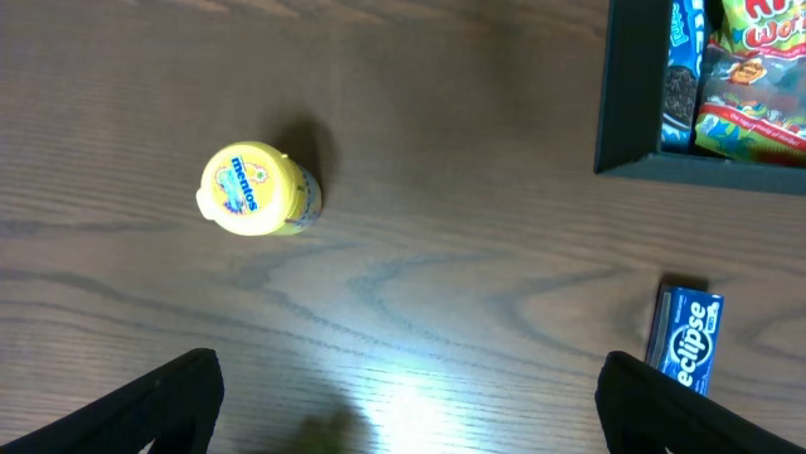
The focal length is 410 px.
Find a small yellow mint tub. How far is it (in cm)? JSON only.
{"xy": [258, 196], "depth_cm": 23.6}
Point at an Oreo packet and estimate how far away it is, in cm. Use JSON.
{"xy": [686, 37], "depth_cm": 28.0}
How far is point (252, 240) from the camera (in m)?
0.33
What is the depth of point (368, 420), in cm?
32.3
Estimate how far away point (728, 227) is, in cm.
32.0
